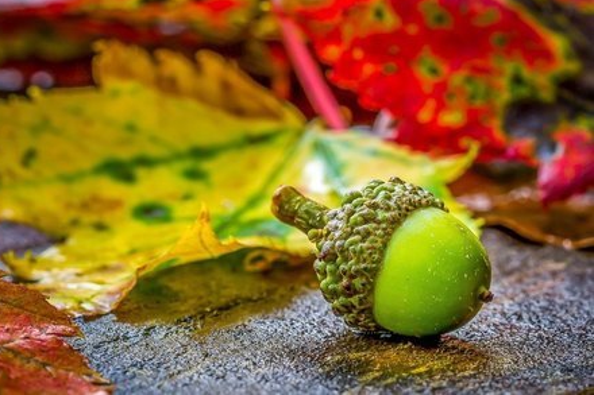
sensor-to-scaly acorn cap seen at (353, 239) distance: 18.4 centimetres
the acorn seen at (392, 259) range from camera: 18.3 centimetres
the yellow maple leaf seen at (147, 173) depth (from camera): 23.1 centimetres
